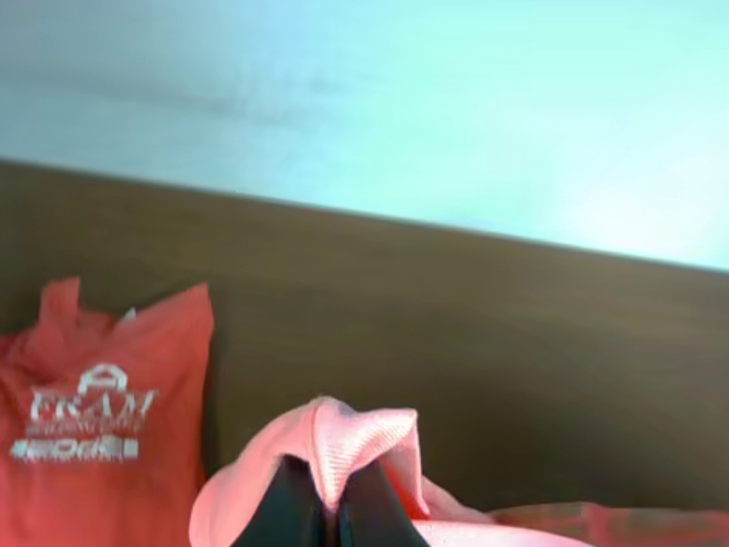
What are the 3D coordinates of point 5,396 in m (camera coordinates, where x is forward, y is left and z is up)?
(0.384, 0.290, -0.100)

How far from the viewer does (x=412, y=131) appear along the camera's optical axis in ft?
1.984

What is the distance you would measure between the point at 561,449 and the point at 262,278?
0.359 m

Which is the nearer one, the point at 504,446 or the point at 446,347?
the point at 504,446

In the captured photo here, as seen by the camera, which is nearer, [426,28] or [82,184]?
[426,28]

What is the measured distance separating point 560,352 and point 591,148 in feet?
0.806

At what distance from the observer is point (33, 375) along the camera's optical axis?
40.0 cm

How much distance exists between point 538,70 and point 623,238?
0.939 ft

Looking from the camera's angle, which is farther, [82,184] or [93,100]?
[82,184]

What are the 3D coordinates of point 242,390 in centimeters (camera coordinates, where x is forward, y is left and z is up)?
(47.1, 11.7, -11.2)

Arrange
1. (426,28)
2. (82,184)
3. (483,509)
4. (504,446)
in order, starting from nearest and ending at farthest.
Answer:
1. (483,509)
2. (504,446)
3. (426,28)
4. (82,184)

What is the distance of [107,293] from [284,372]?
21.2 centimetres

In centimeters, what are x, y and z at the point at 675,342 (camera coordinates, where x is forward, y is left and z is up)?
(62.2, -37.5, -8.4)

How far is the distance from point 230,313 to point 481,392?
27.6cm

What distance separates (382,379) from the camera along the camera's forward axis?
1.667 feet

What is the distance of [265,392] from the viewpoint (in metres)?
0.474

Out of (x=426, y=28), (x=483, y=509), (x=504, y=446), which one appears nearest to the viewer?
(x=483, y=509)

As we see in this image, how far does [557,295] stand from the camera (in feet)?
2.113

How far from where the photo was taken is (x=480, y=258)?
26.22 inches

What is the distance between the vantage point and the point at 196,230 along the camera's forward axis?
61.2 centimetres

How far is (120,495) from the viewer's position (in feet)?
1.169

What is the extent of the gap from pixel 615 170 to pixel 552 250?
0.430ft

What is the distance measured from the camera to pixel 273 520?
0.060 m
